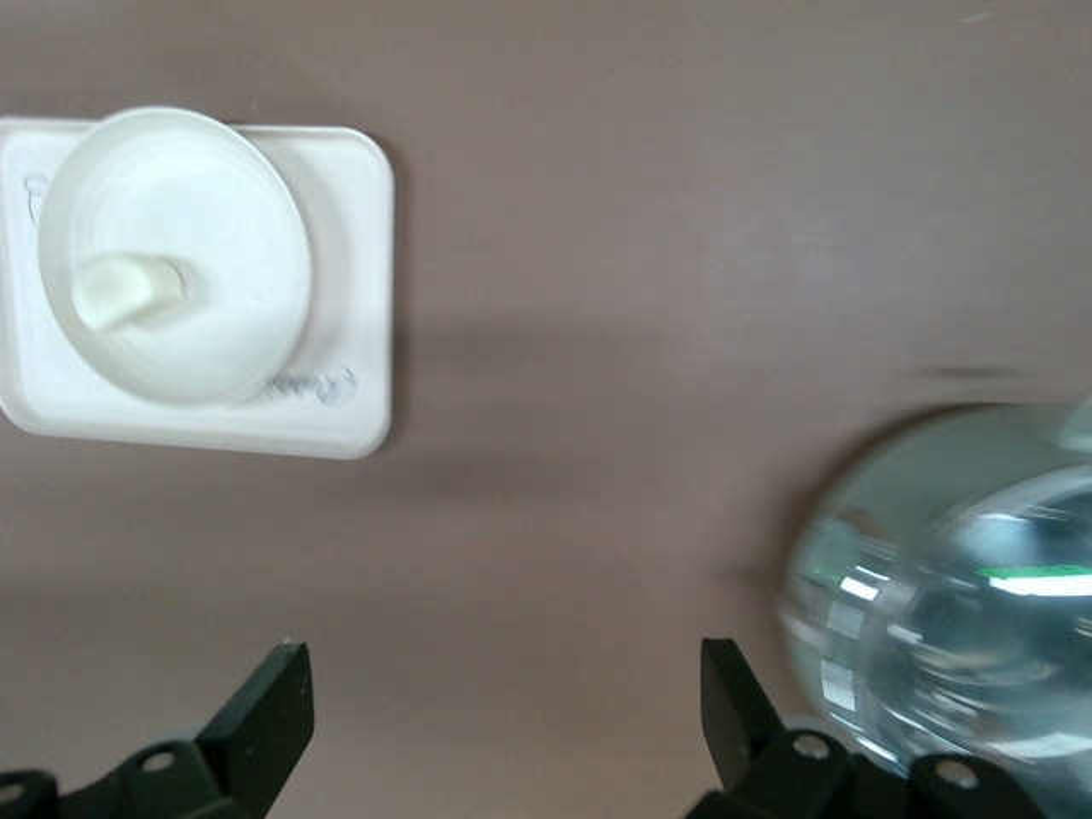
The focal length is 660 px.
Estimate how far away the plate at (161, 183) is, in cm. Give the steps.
Physical span ≈ 19.9 cm
Opposite edges: (174, 110), (174, 401)
Span in the image = 401 - 110 = 291 px
Distance from the camera = focal length * physical span / span in the image = 660 * 19.9 / 291 = 45.1 cm
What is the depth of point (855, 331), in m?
0.420
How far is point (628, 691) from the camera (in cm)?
48.2
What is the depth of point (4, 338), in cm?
49.4
